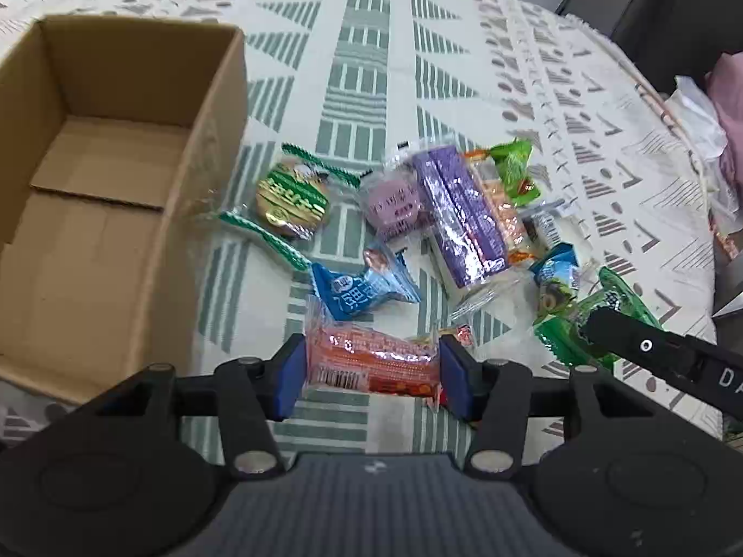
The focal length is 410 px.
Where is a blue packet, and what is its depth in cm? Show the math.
Pixel: (349, 295)
Endpoints: (319, 297), (406, 269)
Span in pixels = sqrt((406 - 319)^2 + (297 - 269)^2) = 91 px
Physical span ≈ 5.2 cm
Depth = focal length * physical span / span in pixels = 410 * 5.2 / 91 = 23.4 cm
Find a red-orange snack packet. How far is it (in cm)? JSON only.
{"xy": [349, 356], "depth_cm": 14.1}
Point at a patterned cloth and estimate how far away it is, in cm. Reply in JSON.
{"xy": [370, 52], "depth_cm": 36.9}
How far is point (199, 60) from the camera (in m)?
0.200
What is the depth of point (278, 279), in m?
0.236
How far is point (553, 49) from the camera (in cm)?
48.9
